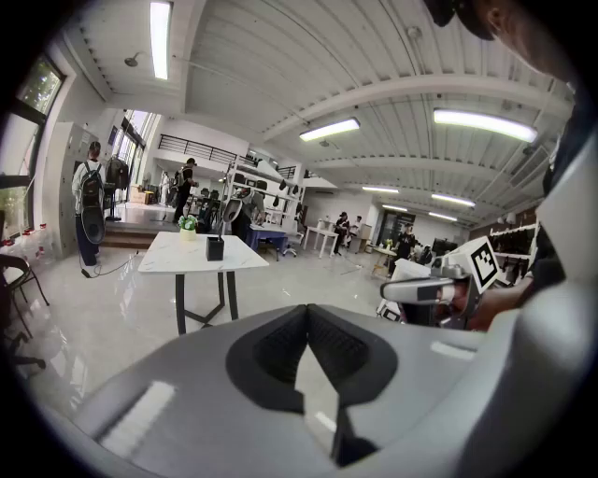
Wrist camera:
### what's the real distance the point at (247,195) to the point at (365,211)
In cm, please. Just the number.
452.3

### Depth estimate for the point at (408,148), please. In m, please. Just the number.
2.087

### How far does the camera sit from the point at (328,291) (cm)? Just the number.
220.7

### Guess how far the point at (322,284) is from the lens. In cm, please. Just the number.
242.5

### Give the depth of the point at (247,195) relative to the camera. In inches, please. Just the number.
90.3

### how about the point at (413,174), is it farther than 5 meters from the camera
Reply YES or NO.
NO

